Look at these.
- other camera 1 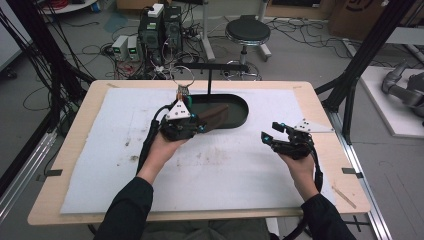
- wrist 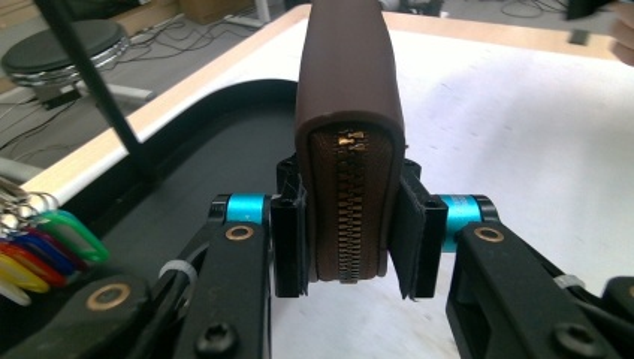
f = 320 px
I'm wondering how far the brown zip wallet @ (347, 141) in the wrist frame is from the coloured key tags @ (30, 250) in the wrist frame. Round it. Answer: 8 inches
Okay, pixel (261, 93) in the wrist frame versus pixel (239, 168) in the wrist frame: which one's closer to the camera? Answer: pixel (239, 168) in the wrist frame
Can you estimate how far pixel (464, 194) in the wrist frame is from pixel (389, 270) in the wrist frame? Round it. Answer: 4 inches
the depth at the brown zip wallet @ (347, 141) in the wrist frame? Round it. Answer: 3 inches
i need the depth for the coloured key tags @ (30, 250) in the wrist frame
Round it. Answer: 7 inches
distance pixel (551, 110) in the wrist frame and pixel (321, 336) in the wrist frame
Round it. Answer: 12 inches
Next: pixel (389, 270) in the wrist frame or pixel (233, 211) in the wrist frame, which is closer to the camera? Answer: pixel (233, 211) in the wrist frame
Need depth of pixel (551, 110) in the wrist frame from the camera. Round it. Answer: 12 inches
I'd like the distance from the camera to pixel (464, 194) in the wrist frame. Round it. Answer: 10 inches
